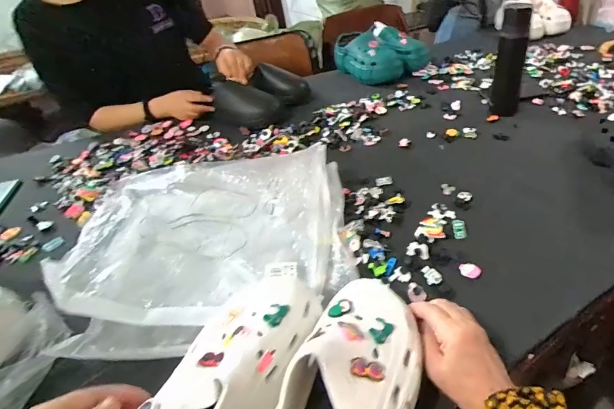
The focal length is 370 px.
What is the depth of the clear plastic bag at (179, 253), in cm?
54.9
